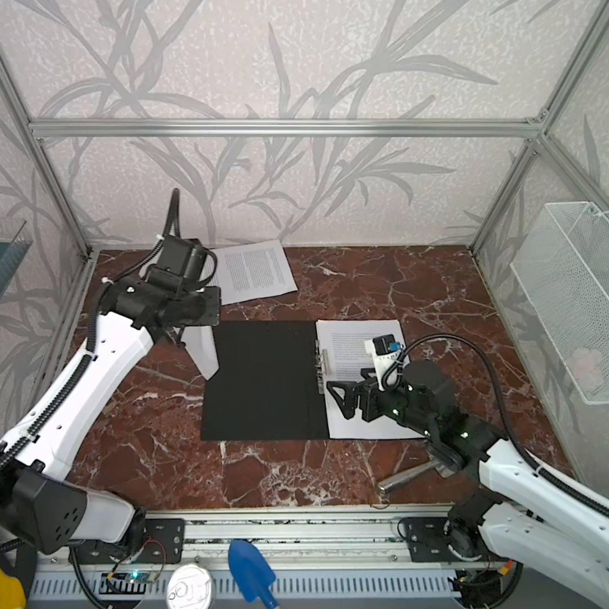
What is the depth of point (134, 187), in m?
1.11
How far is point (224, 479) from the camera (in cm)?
82.9
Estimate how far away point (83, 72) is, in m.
0.88
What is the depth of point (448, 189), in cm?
113.3
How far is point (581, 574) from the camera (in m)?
0.51
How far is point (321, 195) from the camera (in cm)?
114.4
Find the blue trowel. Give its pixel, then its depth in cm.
(254, 576), 71.8 cm
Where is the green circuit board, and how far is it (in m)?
(122, 584), 0.739 m
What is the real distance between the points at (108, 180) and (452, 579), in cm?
114.6
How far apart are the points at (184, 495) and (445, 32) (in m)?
1.07
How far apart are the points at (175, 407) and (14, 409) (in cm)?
37.1
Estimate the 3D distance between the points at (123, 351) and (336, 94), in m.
0.75
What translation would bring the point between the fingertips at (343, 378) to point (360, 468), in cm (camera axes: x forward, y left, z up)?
2.7, -4.0, -18.9
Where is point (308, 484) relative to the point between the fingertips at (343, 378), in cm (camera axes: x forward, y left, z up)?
1.0, 7.0, -21.4
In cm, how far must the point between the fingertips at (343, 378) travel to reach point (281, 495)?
25.9
